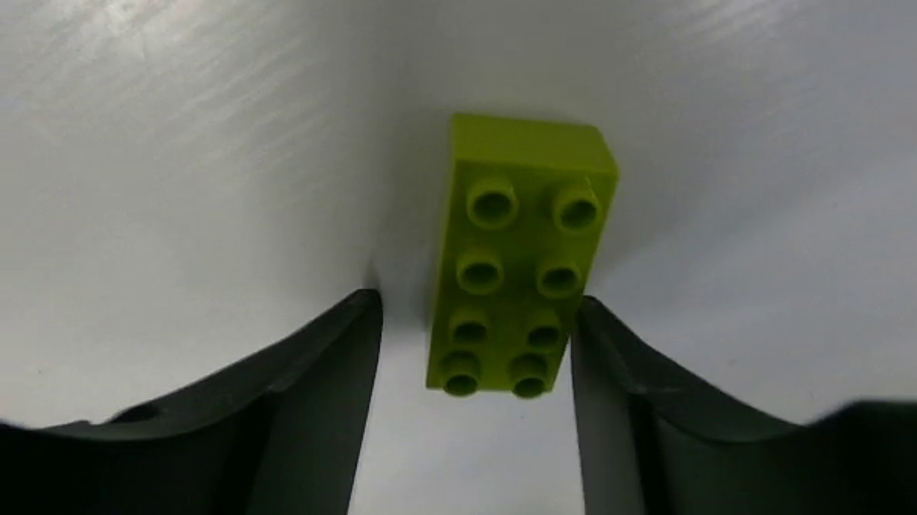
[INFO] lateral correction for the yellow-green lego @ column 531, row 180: right
